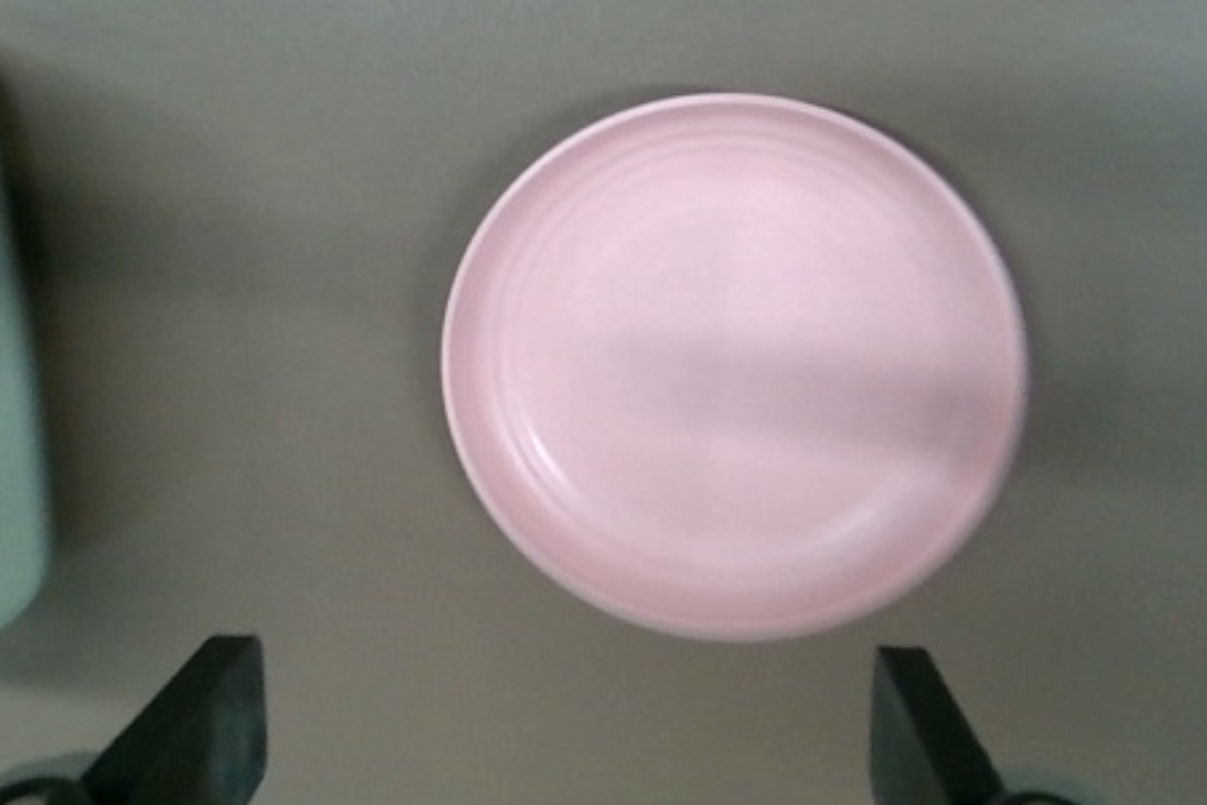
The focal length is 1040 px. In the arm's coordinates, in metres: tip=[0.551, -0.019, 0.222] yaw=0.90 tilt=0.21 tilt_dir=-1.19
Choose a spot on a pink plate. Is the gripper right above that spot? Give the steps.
Pink plate: at (736, 363)
Where the gripper would land: (668, 322)
Offset right in the image ≈ 0.024 m
Offset up in the image ≈ -0.016 m
Image right, in the arm's axes = (cos(yaw), sin(yaw)) = (cos(0.90), sin(0.90)) = (0.622, 0.783)
Image up, in the arm's axes = (-sin(yaw), cos(yaw)) = (-0.783, 0.622)
Move = offset right × image right + offset up × image up = 0.024 × (0.622, 0.783) + (-0.016) × (-0.783, 0.622) = (0.027, 0.009) m
Goal = tip + move = (0.551, -0.019) + (0.027, 0.009) = (0.578, -0.010) m
Length of the move = √(0.027² + 0.009²) = 0.028 m
Lined up (within 0.02 m)? 0.028 ≥ 0.02, so no
